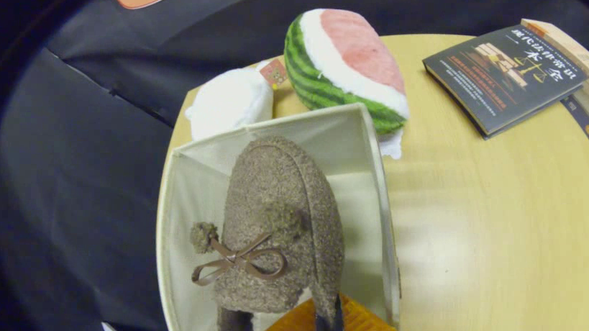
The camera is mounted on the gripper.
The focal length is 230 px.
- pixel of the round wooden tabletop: [518, 237]
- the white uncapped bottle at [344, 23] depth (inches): Not in view
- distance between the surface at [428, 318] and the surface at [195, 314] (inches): 10.7
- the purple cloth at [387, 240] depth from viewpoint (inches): No purple cloth in this image
